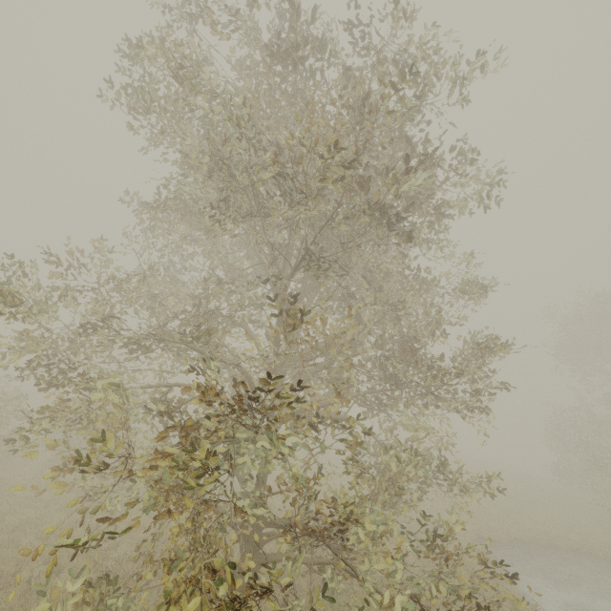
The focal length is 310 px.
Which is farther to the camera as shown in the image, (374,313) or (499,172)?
(374,313)

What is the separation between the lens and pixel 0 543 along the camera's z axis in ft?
31.2

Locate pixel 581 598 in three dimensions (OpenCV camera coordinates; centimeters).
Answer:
(1132, 1199, 1252)

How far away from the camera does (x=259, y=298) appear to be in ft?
26.0

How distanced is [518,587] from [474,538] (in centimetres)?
355

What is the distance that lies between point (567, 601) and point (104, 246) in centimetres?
2061

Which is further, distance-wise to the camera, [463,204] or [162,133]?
[463,204]

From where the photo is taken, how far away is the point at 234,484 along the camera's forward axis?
53.5 feet

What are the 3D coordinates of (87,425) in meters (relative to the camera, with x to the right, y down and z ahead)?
(-4.80, 2.64, 6.72)

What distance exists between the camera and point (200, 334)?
6.10 meters

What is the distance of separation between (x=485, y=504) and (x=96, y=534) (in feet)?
83.0

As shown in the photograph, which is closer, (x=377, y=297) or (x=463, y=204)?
(x=463, y=204)

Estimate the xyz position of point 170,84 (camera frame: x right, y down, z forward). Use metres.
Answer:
(-2.47, -4.05, 5.59)

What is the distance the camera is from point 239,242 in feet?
36.6

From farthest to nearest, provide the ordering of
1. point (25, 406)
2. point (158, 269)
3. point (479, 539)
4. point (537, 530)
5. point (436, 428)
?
point (436, 428) → point (25, 406) → point (537, 530) → point (479, 539) → point (158, 269)

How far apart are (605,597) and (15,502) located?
79.7 feet

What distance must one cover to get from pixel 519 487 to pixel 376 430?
897 inches

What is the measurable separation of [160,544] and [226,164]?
1235 cm

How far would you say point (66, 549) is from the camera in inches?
370

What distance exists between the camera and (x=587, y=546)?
54.3 ft

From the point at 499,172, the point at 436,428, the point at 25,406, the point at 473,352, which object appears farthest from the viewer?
the point at 436,428

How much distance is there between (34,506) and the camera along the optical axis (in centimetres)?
1140

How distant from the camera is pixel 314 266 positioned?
5.80 metres
